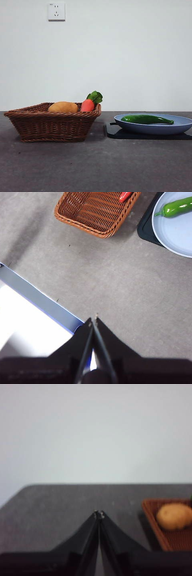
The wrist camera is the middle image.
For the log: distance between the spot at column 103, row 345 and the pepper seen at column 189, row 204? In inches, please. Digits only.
15.9

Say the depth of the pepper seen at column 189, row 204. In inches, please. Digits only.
15.0

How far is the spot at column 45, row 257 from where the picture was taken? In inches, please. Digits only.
20.7

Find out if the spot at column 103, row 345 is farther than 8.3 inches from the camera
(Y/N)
N

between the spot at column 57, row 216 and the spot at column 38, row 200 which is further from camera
spot at column 38, row 200

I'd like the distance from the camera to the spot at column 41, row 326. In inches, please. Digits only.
18.4

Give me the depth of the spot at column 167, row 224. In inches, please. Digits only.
16.3

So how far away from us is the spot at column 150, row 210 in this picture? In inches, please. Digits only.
17.4

